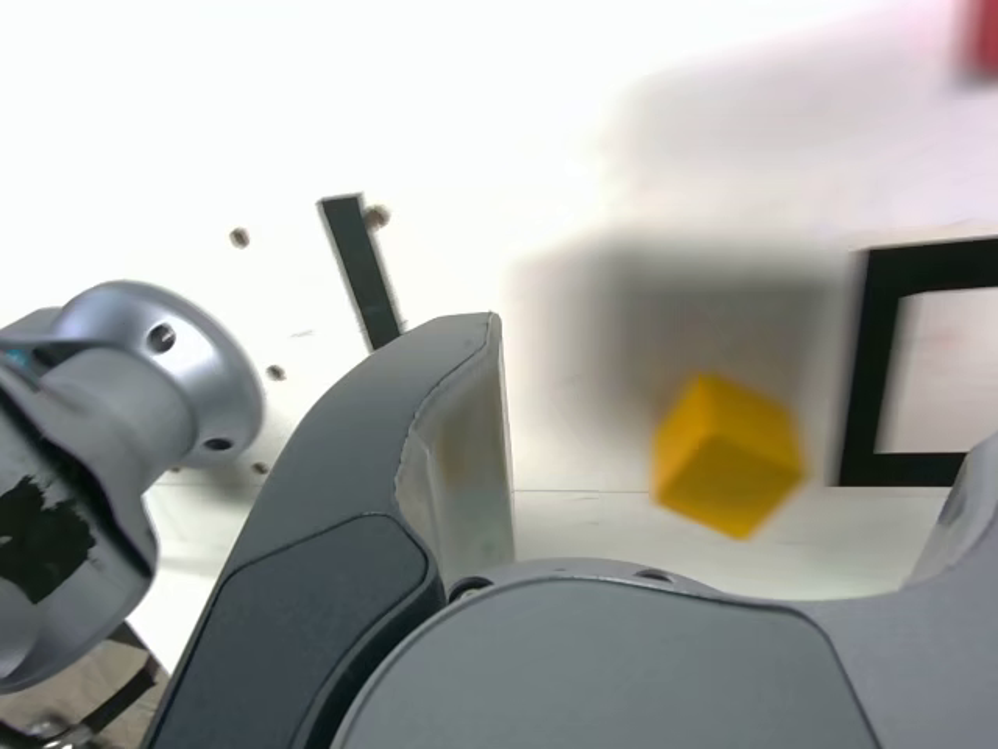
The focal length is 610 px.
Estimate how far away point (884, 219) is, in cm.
19.5
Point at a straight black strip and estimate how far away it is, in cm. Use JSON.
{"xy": [340, 211], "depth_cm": 23.6}
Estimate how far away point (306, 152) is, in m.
0.226
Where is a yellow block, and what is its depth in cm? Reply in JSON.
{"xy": [729, 461], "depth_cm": 21.0}
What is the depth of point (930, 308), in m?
0.207
